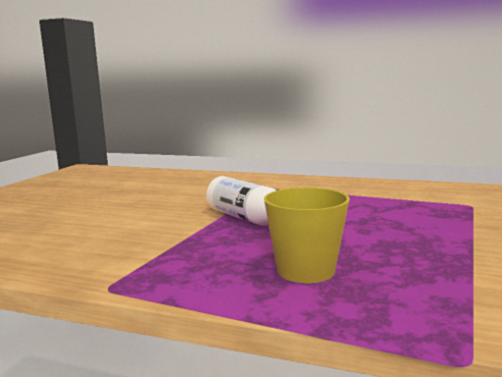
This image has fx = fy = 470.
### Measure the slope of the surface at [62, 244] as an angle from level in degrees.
0 degrees

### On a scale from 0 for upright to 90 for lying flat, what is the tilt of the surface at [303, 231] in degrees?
9 degrees

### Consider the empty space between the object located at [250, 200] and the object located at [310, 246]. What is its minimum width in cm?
7.3 centimeters

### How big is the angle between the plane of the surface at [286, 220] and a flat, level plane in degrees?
81 degrees

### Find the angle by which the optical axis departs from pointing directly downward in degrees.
76 degrees

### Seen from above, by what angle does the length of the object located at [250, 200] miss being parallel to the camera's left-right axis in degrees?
49 degrees

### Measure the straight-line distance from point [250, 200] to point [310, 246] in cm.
19.3 centimeters

